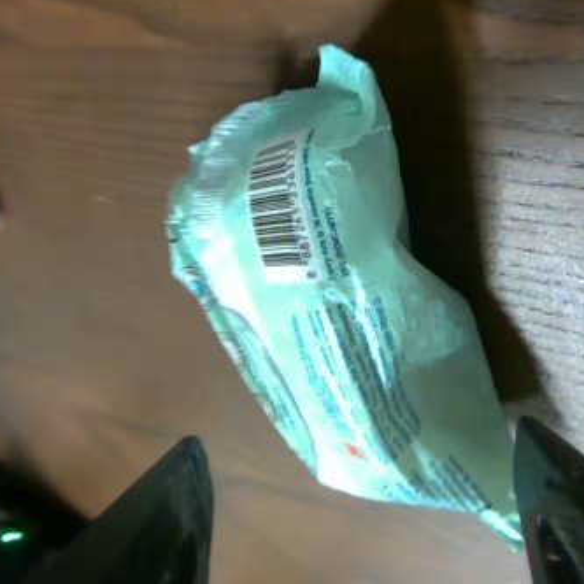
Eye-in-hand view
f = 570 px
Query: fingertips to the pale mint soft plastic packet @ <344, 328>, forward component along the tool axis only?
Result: The pale mint soft plastic packet @ <344, 328> is 21 mm ahead.
